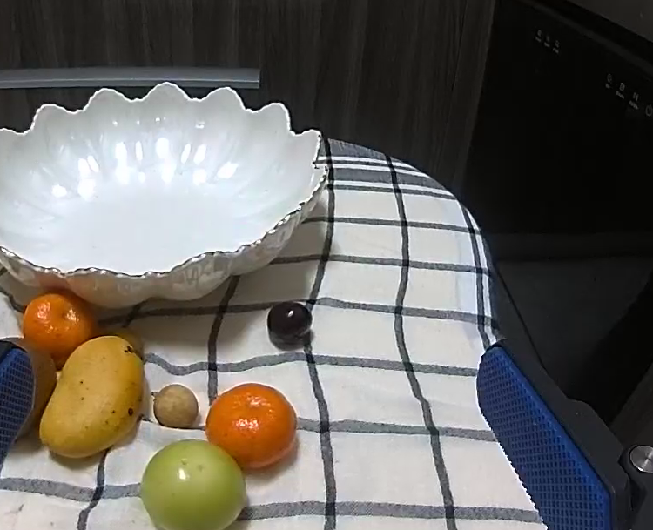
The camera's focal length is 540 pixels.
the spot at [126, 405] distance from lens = 26.2 centimeters.
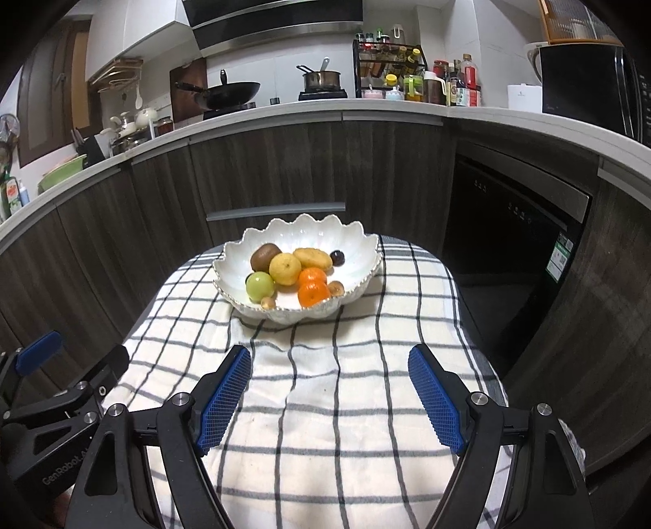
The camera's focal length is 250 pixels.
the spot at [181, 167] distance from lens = 81.6 centimeters.
